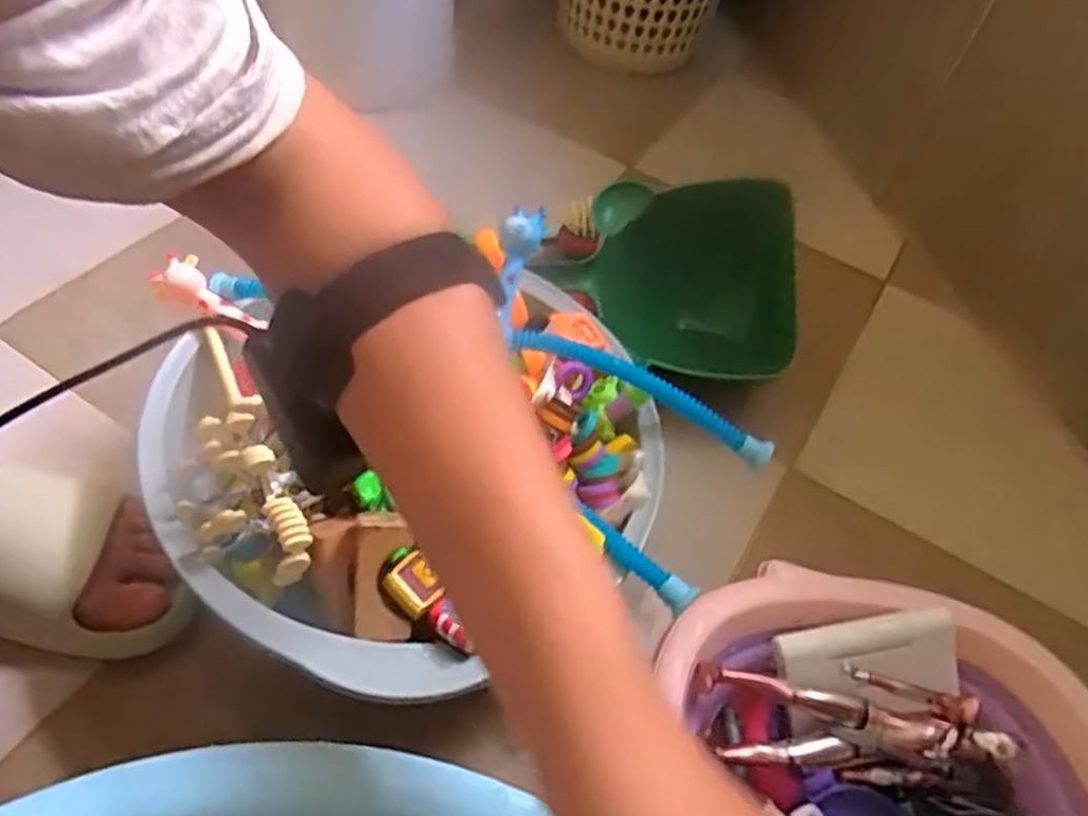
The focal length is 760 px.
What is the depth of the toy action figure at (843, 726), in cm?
41.2
